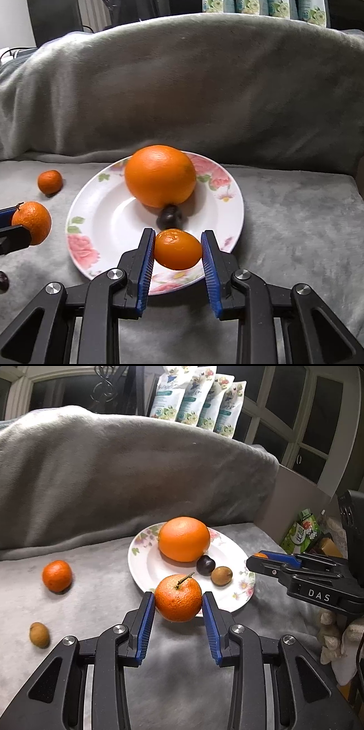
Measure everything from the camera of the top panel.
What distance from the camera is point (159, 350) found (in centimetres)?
11.5

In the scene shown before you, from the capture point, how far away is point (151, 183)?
18.8 cm

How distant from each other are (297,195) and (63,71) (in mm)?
343

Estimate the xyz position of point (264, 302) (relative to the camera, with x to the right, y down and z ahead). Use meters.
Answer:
(0.030, 0.044, 0.061)

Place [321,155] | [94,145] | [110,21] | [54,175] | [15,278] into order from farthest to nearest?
[110,21]
[94,145]
[54,175]
[321,155]
[15,278]

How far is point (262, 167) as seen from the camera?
26.2cm

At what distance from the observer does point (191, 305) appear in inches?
5.68

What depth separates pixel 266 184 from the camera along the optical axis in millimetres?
233

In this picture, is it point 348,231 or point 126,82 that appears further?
point 126,82

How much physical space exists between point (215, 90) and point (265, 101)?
0.191 ft

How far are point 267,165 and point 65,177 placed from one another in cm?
30.3

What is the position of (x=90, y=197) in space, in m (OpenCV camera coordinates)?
(-0.105, 0.018, 0.219)

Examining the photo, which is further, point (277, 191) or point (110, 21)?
point (110, 21)

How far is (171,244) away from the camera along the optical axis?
0.11m

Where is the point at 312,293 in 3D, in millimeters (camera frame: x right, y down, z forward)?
(54, 45, 62)

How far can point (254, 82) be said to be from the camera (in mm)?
194

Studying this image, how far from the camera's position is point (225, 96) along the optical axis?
0.21m

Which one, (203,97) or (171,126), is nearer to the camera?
(203,97)

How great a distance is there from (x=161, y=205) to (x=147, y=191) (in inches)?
0.83

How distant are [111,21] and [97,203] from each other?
1.05m

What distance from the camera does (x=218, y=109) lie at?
227 mm

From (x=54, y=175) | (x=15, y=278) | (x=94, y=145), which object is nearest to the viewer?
(x=15, y=278)

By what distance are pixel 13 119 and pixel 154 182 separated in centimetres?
33.0
